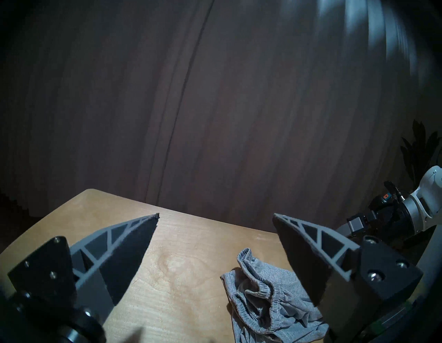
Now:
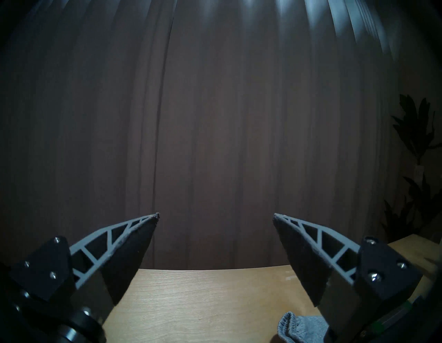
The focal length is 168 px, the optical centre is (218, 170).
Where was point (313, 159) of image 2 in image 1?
[315, 157]
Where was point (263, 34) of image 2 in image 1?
[297, 30]
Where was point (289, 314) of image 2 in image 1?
[247, 250]
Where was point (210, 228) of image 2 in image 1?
[208, 195]
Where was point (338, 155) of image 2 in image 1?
[339, 160]
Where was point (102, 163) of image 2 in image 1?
[127, 119]
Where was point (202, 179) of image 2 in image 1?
[211, 152]
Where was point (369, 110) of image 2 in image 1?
[381, 126]
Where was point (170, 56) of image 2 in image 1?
[205, 34]
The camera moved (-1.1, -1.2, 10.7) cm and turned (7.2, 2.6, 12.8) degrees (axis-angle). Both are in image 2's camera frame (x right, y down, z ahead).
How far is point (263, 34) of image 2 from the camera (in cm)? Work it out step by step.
In image 1: (297, 30)
Lens distortion: too large to triangulate
Estimated depth ≈ 85.3 cm
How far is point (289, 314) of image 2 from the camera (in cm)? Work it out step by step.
In image 1: (247, 250)
Lens distortion: too large to triangulate
Estimated depth ≈ 18.1 cm
